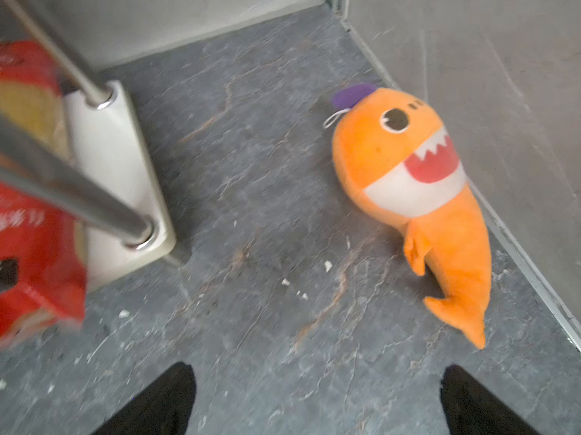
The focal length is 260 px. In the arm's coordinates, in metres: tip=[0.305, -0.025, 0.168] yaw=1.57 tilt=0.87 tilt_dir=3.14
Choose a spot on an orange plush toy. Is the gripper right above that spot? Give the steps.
Orange plush toy: at (403, 159)
Spot straight below the gripper: (314, 357)
Offset right in the picture ≈ 0.074 m
Offset up in the picture ≈ 0.141 m
Picture right, in the arm's axes = (cos(yaw), sin(yaw)) = (cos(1.57), sin(1.57)) = (0.001, 1.000)
Picture up, in the arm's axes = (-sin(yaw), cos(yaw)) = (-1.000, 0.001)
Move = offset right × picture right + offset up × picture up = 0.074 × (0.001, 1.000) + 0.141 × (-1.000, 0.001) = (-0.141, 0.074) m
New position = tip + move = (0.305, -0.025) + (-0.141, 0.074) = (0.164, 0.049) m
Distance to move = √((-0.141)² + 0.074²) = 0.159 m
Lined up (within 0.02 m)? 0.159 ≥ 0.02, so no
